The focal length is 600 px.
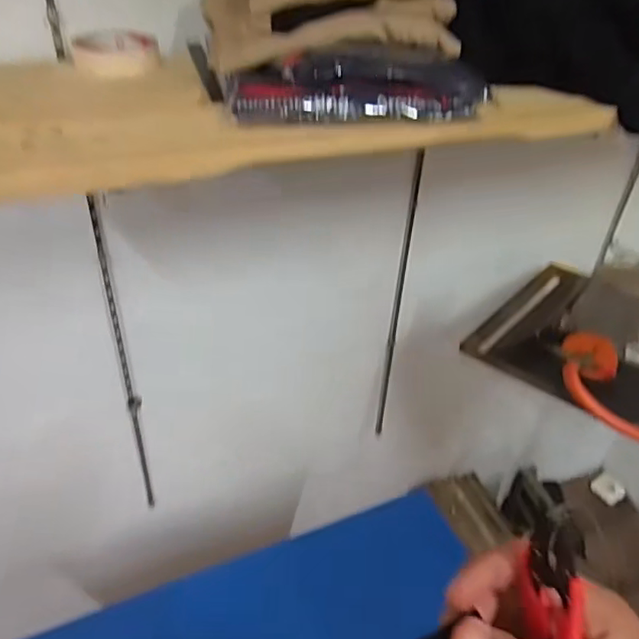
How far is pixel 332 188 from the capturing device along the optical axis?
39.65 inches

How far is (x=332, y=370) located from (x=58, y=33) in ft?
2.550

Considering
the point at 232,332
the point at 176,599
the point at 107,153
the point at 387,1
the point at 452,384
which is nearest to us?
the point at 107,153

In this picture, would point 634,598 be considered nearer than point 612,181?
No

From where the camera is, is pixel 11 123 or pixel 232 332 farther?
pixel 232 332

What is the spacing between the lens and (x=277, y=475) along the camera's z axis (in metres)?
1.334

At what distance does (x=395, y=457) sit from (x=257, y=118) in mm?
1040

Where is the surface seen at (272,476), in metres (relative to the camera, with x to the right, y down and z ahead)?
(-0.104, 0.348, 1.330)

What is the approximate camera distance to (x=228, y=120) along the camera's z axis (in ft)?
1.729

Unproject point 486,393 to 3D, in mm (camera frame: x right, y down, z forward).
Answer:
(433, 191, 1555)

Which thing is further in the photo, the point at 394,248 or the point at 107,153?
the point at 394,248

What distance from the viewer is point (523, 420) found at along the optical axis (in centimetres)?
165.9

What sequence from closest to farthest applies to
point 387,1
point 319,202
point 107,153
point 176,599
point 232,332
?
point 107,153 → point 387,1 → point 176,599 → point 319,202 → point 232,332

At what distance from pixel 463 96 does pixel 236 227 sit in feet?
1.743

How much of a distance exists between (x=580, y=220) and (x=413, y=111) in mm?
865

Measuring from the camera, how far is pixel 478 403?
5.107ft

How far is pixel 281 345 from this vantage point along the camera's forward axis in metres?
1.179

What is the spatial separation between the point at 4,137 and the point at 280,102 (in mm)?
223

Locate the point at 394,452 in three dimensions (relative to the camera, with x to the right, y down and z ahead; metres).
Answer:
(0.173, 0.308, 1.396)

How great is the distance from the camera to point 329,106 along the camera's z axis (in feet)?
1.722

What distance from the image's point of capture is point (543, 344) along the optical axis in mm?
862

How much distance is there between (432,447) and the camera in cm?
150.0

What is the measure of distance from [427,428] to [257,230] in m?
0.701
